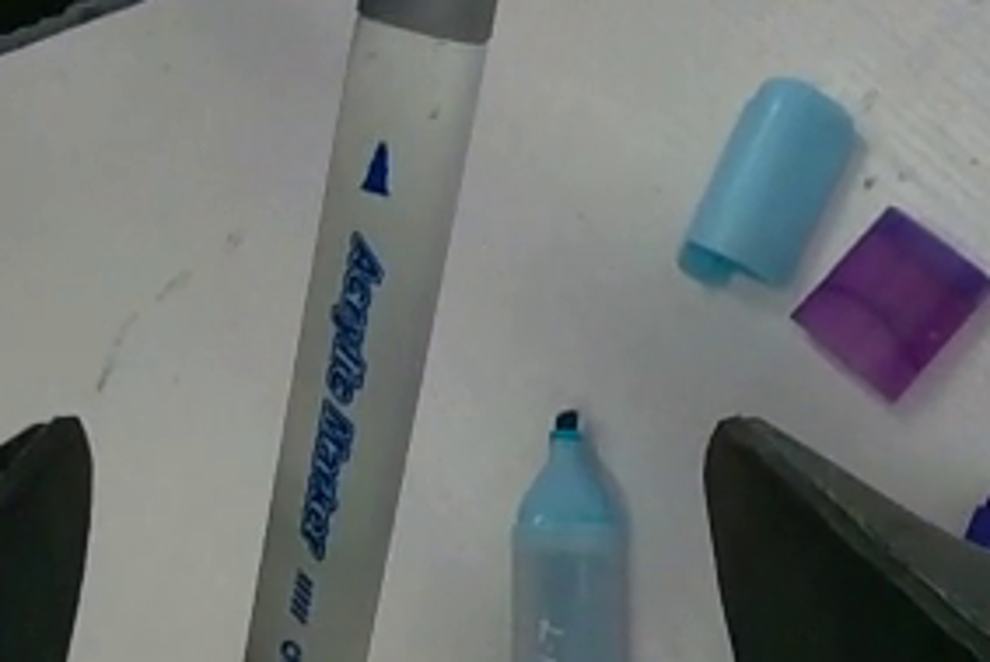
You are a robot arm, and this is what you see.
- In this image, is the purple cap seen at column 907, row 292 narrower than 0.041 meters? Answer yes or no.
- yes
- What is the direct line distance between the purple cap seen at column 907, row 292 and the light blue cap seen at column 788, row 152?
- 0.036 meters
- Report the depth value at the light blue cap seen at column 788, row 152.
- Approximately 0.278 meters.
